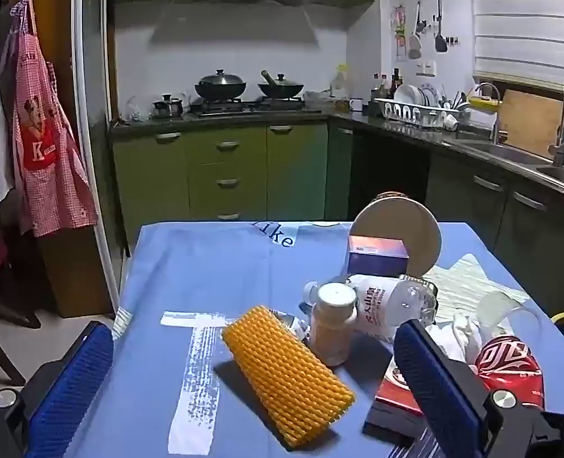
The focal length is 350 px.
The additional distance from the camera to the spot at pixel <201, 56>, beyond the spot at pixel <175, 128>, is 0.35 m.
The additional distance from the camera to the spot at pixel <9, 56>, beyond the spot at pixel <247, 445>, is 0.64 m.
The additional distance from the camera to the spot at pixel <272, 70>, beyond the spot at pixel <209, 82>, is 0.41 m.
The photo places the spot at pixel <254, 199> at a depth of 2.14 m.
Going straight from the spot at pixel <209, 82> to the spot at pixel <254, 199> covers 0.79 m.
